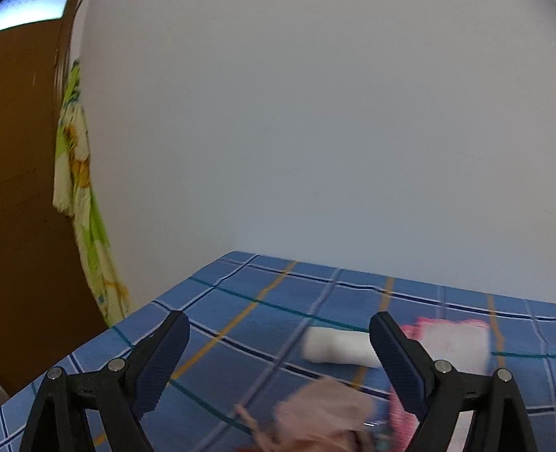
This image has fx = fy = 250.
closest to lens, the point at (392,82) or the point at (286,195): The point at (392,82)
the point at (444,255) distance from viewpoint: 0.297 m
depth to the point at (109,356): 0.222 m
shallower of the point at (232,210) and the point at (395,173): The point at (395,173)
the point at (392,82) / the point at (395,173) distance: 0.127 m
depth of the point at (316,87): 0.318 m
